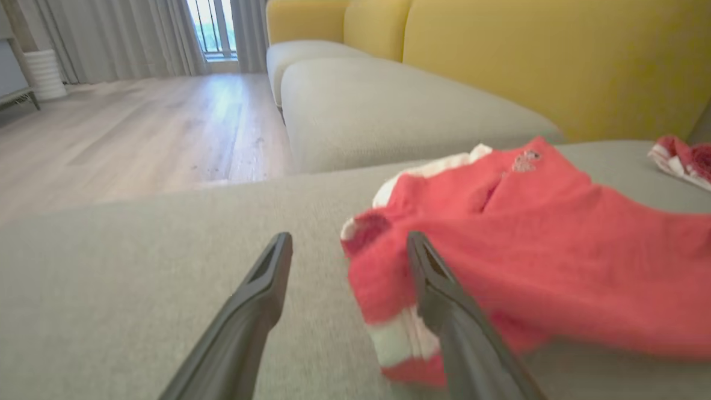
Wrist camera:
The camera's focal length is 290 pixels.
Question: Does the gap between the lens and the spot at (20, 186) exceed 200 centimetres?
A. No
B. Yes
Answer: A. No

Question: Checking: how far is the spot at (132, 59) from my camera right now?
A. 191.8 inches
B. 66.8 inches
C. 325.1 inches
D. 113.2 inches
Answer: D. 113.2 inches

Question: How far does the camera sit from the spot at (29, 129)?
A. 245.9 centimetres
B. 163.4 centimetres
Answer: B. 163.4 centimetres

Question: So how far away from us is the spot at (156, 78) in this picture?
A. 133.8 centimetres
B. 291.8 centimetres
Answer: B. 291.8 centimetres

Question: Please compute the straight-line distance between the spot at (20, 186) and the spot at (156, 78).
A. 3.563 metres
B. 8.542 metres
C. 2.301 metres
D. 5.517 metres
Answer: C. 2.301 metres

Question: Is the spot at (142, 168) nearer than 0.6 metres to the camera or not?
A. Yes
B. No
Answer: B. No

